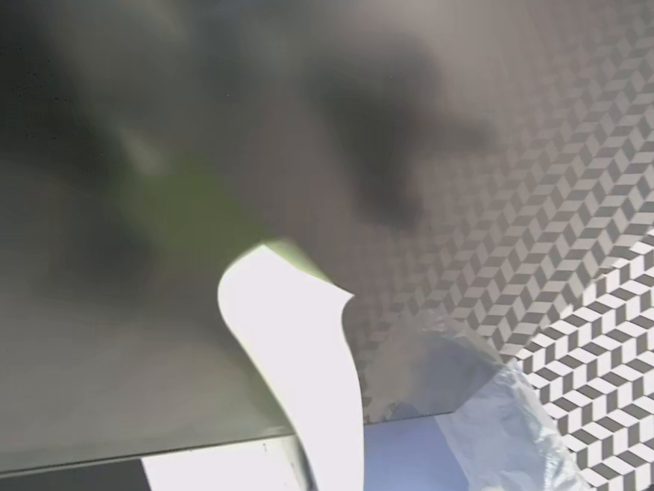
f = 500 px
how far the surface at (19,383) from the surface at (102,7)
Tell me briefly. Roughly 8 cm.
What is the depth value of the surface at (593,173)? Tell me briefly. Around 23 cm.
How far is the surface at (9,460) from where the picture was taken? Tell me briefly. About 12 cm from the camera.
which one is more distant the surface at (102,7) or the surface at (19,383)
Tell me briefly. The surface at (19,383), I'd say.
